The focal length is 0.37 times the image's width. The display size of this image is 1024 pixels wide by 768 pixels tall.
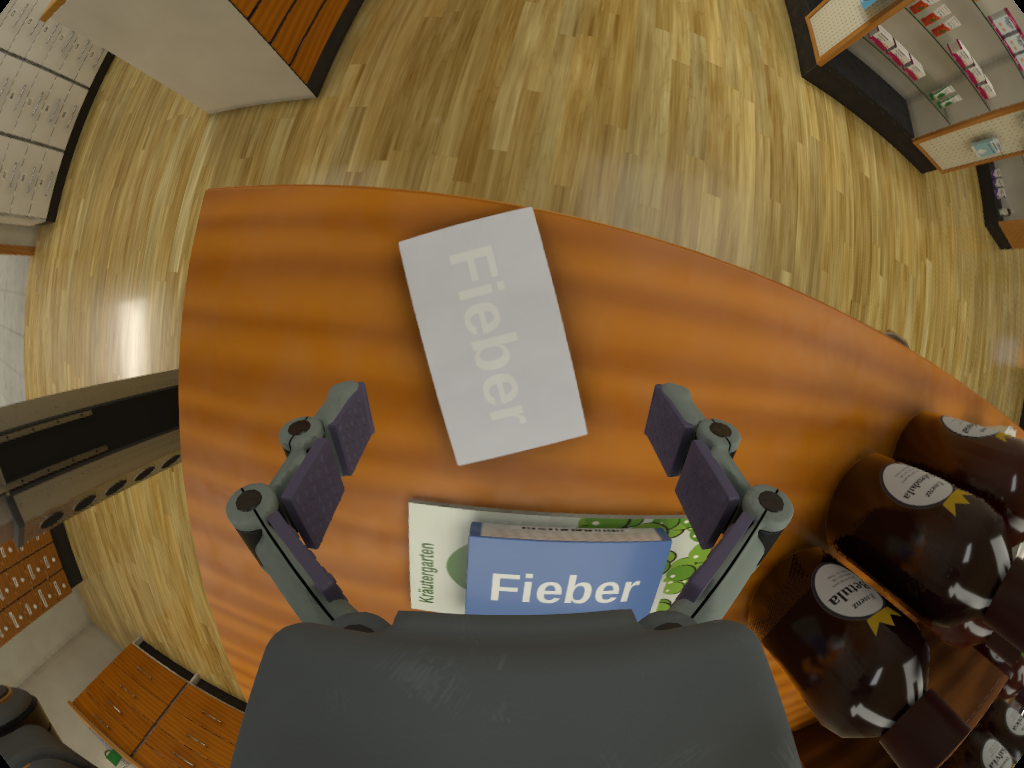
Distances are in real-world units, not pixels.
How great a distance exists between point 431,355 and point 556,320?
64 millimetres

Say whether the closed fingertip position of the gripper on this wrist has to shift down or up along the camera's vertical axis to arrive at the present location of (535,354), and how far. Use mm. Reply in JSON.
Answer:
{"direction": "up", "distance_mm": 23}

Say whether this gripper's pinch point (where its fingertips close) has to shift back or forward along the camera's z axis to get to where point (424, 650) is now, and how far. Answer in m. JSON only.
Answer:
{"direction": "back", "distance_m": 0.098}

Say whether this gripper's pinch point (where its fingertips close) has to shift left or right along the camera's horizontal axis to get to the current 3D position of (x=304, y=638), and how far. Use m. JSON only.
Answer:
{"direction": "left", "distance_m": 0.028}

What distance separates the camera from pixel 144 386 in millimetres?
563

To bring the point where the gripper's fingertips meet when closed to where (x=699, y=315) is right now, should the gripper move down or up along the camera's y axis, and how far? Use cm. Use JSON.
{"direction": "up", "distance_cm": 4.9}

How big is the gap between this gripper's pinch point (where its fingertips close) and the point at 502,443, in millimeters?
58

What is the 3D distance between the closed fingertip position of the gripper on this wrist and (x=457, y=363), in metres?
0.057

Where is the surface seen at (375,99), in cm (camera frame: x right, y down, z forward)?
(-44.8, -93.3, 95.0)

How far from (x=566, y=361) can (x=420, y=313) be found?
0.076 meters

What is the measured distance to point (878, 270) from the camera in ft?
3.414

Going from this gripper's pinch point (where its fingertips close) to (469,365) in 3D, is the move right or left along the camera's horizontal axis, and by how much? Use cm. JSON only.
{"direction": "left", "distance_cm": 2.0}

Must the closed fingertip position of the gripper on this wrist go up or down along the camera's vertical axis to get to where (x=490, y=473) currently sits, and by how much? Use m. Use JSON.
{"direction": "down", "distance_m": 0.043}

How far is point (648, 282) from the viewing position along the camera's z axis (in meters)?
0.198

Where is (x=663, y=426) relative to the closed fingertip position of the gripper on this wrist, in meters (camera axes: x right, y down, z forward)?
(0.054, 0.006, -0.013)

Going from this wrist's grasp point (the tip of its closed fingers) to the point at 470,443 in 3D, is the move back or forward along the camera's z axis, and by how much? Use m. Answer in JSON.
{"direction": "forward", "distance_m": 0.053}

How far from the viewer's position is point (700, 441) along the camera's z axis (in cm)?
10.4

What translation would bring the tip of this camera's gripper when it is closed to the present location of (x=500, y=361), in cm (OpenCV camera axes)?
(-0.5, -2.0, 4.7)

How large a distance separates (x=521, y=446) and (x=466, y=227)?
0.374ft

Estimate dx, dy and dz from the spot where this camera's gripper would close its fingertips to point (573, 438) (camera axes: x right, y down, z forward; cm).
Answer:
(3.5, 2.2, 7.1)
